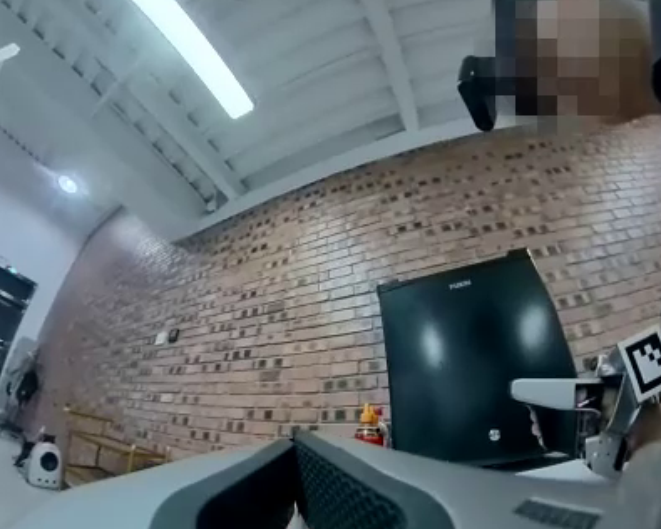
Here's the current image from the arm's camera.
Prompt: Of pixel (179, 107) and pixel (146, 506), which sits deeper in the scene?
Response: pixel (179, 107)

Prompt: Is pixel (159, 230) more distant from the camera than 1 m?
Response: yep

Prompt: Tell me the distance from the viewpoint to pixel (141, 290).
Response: 1.94 m

